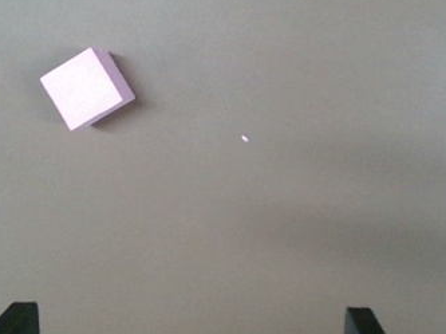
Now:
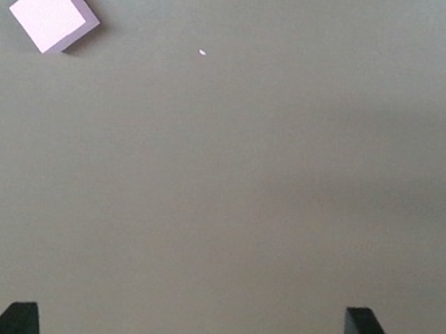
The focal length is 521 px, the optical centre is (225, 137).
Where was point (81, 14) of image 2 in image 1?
[116, 87]
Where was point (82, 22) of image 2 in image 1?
[116, 96]
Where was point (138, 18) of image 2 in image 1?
[178, 95]
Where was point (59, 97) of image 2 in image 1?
[83, 173]
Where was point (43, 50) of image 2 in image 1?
[71, 125]
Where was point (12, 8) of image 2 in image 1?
[43, 79]
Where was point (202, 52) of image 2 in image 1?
[244, 138]
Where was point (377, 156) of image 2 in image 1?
[428, 264]
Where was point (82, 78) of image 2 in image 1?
[110, 155]
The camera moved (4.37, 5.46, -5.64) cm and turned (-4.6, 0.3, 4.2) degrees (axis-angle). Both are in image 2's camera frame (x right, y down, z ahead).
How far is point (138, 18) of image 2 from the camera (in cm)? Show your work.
In image 1: (178, 95)
Lens distortion: small
Corrected for the turn = (178, 95) rotated by (4.6, -0.3, -4.2) degrees = (170, 56)
Parallax in y = 56 − 18 = 38 px
Pixels from centre = 56 − 137 = -81 px
Depth = (focal length × move down − pixels from centre × move ahead) ÷ parallax = (521 × 5.46 − (-81) × (-5.64)) ÷ 38 = (2844.66 − 456.84) ÷ 38 = 2387.82 ÷ 38 = 62.8 cm
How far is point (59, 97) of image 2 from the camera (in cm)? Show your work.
In image 1: (83, 173)
Lens distortion: small
Corrected for the turn = (83, 173) rotated by (4.6, -0.3, -4.2) degrees = (82, 142)
Parallax in y = 142 − 97 = 45 px
Pixels from centre = 142 − 137 = 5 px
Depth = (focal length × move down − pixels from centre × move ahead) ÷ parallax = (521 × 5.46 − 5 × (-5.64)) ÷ 45 = (2844.66 − (-28.2)) ÷ 45 = 2872.86 ÷ 45 = 63.8 cm
